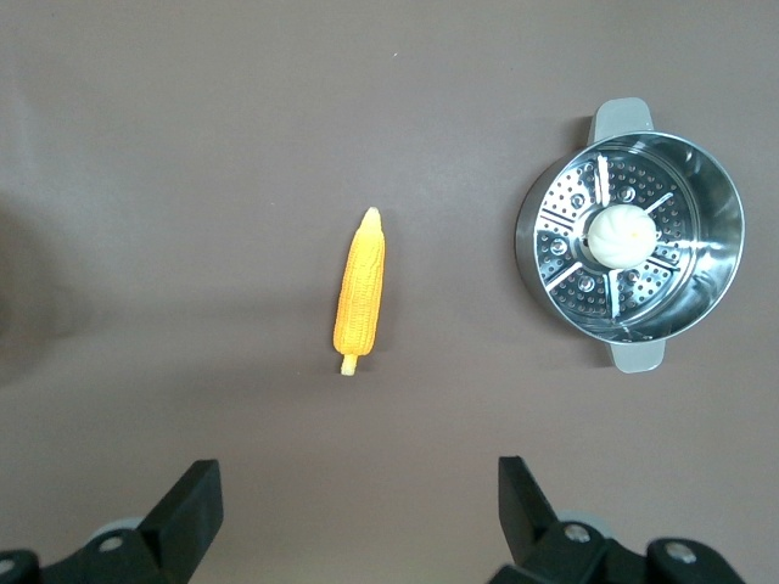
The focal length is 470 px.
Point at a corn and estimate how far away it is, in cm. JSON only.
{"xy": [363, 274], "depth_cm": 56.0}
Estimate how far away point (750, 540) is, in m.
0.66
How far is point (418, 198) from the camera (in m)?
0.59
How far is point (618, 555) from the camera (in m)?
0.10
